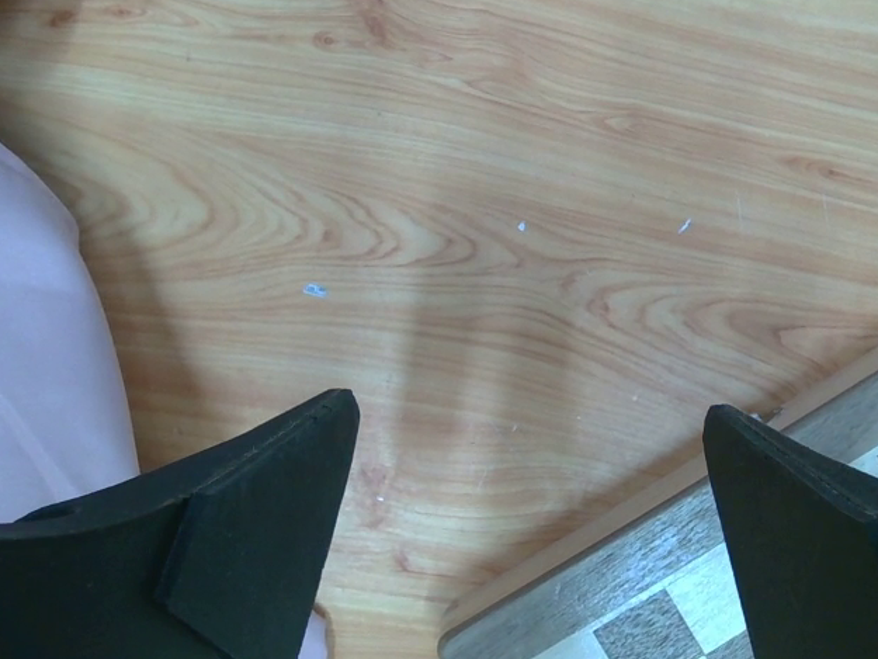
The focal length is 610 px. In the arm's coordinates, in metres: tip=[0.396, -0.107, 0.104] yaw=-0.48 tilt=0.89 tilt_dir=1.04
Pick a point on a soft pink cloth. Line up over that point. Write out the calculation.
Soft pink cloth: pixel (30, 443)
Going straight down, the gripper lands at: (514, 388)
Error right in the picture ≈ -0.148 m
Error up in the picture ≈ -0.016 m
Picture right, in the arm's axes = (cos(yaw), sin(yaw)) = (cos(-0.48), sin(-0.48)) = (0.887, -0.462)
Picture up, in the arm's axes = (-sin(yaw), cos(yaw)) = (0.462, 0.887)
Move = error right × picture right + error up × picture up = -0.148 × (0.887, -0.462) + (-0.016) × (0.462, 0.887) = (-0.139, 0.054) m
Target = tip + move = (0.396, -0.107) + (-0.139, 0.054) = (0.257, -0.053) m
Distance to move = √((-0.139)² + 0.054²) = 0.149 m
Lined up before the move (within 0.02 m)? 0.149 ≥ 0.02, so no
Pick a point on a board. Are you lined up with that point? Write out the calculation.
Board: pixel (621, 600)
Going straight down, the gripper lands at: (514, 388)
Error right in the picture ≈ 0.040 m
Error up in the picture ≈ -0.074 m
Picture right, in the arm's axes = (cos(yaw), sin(yaw)) = (cos(-0.48), sin(-0.48)) = (0.887, -0.462)
Picture up, in the arm's axes = (-sin(yaw), cos(yaw)) = (0.462, 0.887)
Move = error right × picture right + error up × picture up = 0.040 × (0.887, -0.462) + (-0.074) × (0.462, 0.887) = (0.001, -0.084) m
Target = tip + move = (0.396, -0.107) + (0.001, -0.084) = (0.397, -0.191) m
Distance to move = √(0.001² + (-0.084)²) = 0.084 m
Lined up (within 0.02 m)? 0.084 ≥ 0.02, so no
